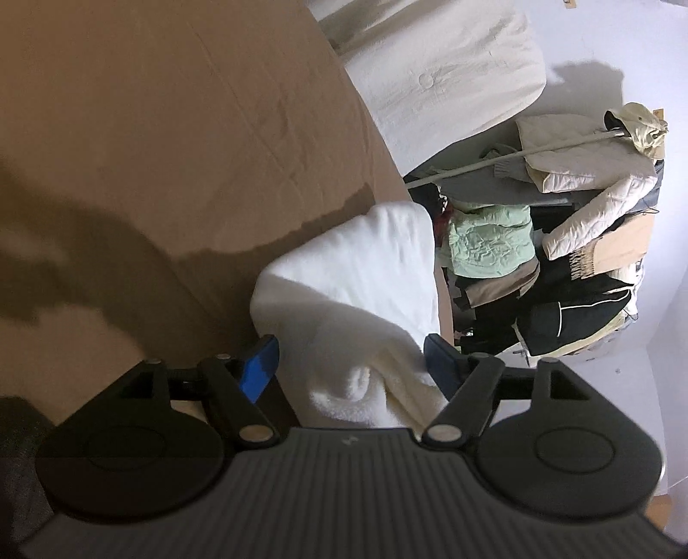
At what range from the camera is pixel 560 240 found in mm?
976

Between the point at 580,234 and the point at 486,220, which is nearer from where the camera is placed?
the point at 580,234

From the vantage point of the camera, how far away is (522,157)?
1102 millimetres

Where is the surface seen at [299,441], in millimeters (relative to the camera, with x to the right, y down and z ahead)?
(-11, 37, 65)

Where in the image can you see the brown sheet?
[171,150]

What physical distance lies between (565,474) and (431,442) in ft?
0.104

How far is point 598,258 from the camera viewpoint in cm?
141.2

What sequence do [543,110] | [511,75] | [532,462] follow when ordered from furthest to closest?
[543,110] → [511,75] → [532,462]

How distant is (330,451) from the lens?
62mm

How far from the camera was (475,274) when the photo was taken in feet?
5.316

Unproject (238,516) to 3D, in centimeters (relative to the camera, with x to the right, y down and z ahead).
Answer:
(-2.0, 4.3, 4.4)

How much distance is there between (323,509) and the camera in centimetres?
4.6

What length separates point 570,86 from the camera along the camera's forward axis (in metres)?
0.997

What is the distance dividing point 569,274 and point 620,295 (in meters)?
0.375

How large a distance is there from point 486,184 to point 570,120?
21.97 inches

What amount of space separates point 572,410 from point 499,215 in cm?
151.7

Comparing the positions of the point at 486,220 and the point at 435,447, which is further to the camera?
the point at 486,220

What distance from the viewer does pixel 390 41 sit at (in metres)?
0.715
